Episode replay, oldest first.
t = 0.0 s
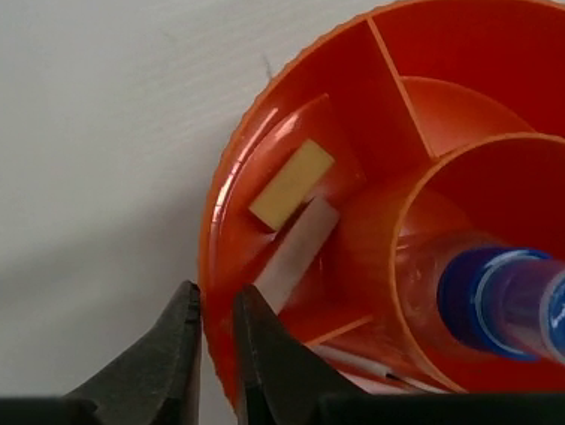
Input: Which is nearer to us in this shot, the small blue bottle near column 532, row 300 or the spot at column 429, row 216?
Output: The small blue bottle near column 532, row 300.
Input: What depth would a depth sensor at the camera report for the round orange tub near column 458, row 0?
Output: Approximately 16.4 cm.
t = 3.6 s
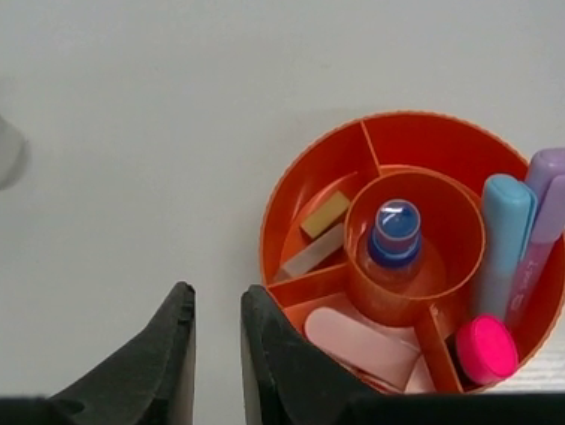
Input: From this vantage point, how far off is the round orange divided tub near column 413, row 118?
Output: Approximately 32.2 cm.
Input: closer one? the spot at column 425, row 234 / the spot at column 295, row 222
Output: The spot at column 425, row 234.
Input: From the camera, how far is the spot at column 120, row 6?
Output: Approximately 47.5 cm.
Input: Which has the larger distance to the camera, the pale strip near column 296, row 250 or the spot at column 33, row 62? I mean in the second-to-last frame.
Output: The spot at column 33, row 62.
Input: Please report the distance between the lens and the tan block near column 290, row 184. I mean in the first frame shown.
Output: Approximately 19.4 cm.
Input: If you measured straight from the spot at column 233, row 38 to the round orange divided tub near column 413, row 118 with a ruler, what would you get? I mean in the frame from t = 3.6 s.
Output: Approximately 19.2 cm.
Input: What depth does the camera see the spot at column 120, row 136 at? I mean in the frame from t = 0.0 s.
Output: Approximately 24.4 cm.
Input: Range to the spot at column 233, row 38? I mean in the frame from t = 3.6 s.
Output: Approximately 45.6 cm.
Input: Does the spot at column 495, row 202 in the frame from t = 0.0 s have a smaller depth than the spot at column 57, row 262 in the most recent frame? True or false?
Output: True.
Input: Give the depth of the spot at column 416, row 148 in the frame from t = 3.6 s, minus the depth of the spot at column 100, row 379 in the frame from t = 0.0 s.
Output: 25.7 cm.
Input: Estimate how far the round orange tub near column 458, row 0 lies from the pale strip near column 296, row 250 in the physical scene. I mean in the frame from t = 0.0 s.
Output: Approximately 8.8 cm.
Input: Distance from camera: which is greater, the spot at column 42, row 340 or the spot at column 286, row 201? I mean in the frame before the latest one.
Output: The spot at column 42, row 340.
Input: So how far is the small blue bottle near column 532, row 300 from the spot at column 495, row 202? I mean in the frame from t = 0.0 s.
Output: Approximately 7.7 cm.
